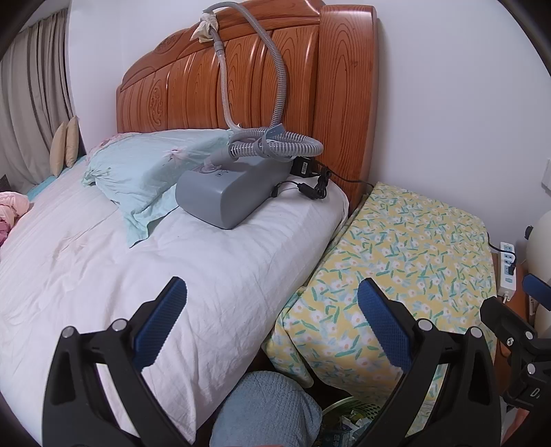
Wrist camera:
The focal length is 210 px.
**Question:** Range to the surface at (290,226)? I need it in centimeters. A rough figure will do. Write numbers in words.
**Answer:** Thirty-seven centimetres.

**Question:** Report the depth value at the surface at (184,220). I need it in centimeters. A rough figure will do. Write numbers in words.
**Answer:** Thirty-nine centimetres.

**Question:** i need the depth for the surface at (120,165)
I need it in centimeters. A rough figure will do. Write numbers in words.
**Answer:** Forty-five centimetres.

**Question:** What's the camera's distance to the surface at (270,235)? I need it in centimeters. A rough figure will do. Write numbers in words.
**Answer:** Thirty-five centimetres.

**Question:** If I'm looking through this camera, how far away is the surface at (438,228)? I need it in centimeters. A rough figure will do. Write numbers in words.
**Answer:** Forty centimetres.

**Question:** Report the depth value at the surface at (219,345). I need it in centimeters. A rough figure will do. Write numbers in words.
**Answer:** Twenty-three centimetres.

